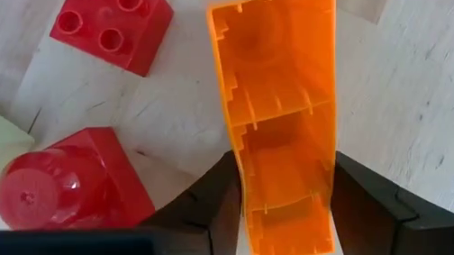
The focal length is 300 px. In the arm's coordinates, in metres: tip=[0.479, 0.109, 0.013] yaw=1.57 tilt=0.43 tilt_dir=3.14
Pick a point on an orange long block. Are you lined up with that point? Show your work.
Orange long block: pixel (287, 175)
Where the gripper would land: (289, 168)
Error right in the picture ≈ -0.001 m
Error up in the picture ≈ -0.002 m
Picture right, in the arm's axes = (cos(yaw), sin(yaw)) = (cos(1.57), sin(1.57)) = (0.001, 1.000)
Picture up, in the arm's axes = (-sin(yaw), cos(yaw)) = (-1.000, 0.001)
Move = error right × picture right + error up × picture up = -0.001 × (0.001, 1.000) + (-0.002) × (-1.000, 0.001) = (0.002, -0.001) m
Goal = tip + move = (0.479, 0.109) + (0.002, -0.001) = (0.481, 0.108) m
Distance to move = √(0.002² + (-0.001)²) = 0.002 m
Lined up (within 0.02 m)? 0.002 < 0.02, so yes
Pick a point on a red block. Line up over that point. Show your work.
Red block: pixel (115, 15)
Where the gripper would land: (289, 168)
Error right in the picture ≈ -0.064 m
Error up in the picture ≈ 0.056 m
Picture right, in the arm's axes = (cos(yaw), sin(yaw)) = (cos(1.57), sin(1.57)) = (0.001, 1.000)
Picture up, in the arm's axes = (-sin(yaw), cos(yaw)) = (-1.000, 0.001)
Move = error right × picture right + error up × picture up = -0.064 × (0.001, 1.000) + 0.056 × (-1.000, 0.001) = (-0.056, -0.064) m
Goal = tip + move = (0.479, 0.109) + (-0.056, -0.064) = (0.423, 0.045) m
Distance to move = √((-0.056)² + (-0.064)²) = 0.085 m
Lined up to begin with (within 0.02 m)? 0.085 ≥ 0.02, so no
